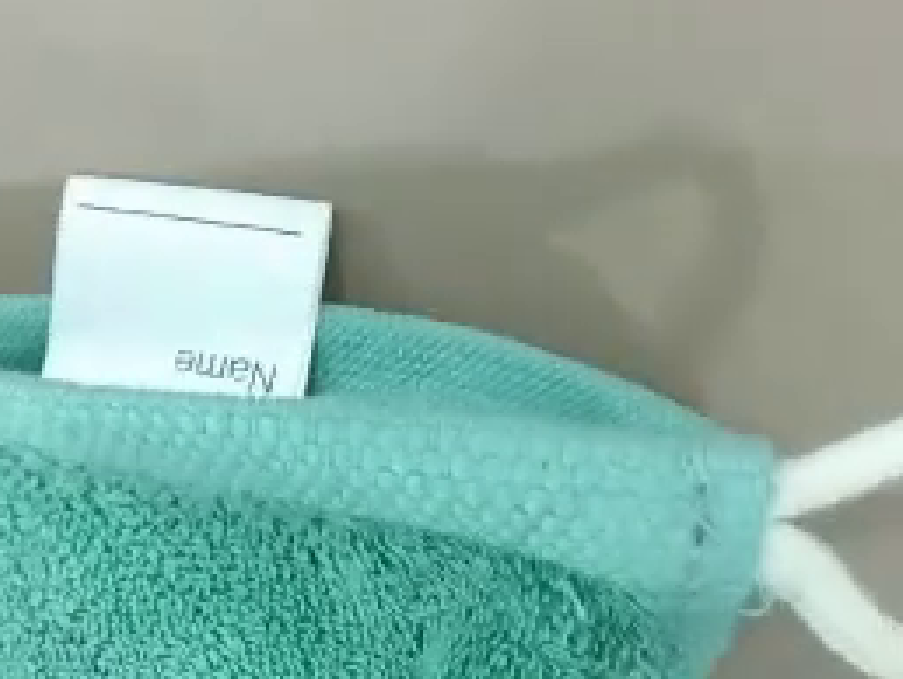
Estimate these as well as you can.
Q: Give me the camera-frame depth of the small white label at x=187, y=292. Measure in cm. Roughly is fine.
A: about 14 cm
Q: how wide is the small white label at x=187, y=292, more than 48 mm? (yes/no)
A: no
